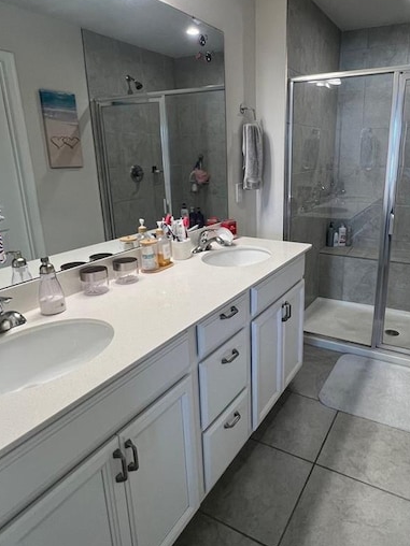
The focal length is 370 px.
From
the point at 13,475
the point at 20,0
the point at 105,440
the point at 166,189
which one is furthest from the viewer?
the point at 166,189

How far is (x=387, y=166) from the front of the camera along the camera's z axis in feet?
7.22

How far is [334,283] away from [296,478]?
1953mm

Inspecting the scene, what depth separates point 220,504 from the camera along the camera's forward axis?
1.56 metres

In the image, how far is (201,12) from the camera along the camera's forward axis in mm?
1859

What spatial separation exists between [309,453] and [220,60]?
2.13 m

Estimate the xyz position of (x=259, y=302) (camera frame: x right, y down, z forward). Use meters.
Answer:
(0.25, 0.12, 1.57)

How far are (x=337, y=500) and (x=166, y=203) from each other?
156 centimetres

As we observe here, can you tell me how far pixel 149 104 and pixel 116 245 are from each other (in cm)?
68

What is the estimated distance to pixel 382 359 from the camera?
8.02 feet

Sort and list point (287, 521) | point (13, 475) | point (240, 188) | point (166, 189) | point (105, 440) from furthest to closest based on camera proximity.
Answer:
point (240, 188)
point (166, 189)
point (287, 521)
point (105, 440)
point (13, 475)

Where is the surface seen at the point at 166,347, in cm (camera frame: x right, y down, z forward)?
(-10, 21, 109)

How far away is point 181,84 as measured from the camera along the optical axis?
73.1 inches

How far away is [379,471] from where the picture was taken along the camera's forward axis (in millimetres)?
1622

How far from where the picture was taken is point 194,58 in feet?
6.11

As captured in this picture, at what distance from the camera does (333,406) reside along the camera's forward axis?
2051mm

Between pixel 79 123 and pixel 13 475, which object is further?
pixel 79 123

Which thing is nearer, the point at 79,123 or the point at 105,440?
the point at 105,440

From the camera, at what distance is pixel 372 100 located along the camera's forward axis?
275 cm

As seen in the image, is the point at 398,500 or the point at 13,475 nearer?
the point at 13,475

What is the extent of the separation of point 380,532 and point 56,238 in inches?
65.4

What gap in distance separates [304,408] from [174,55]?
6.55 ft

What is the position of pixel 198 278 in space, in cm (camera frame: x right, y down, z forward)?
(-1, 2, 157)
